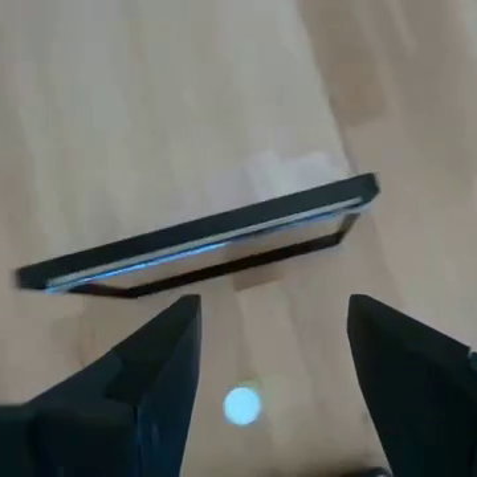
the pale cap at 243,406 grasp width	0.027 meters
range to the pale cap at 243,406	0.328 meters
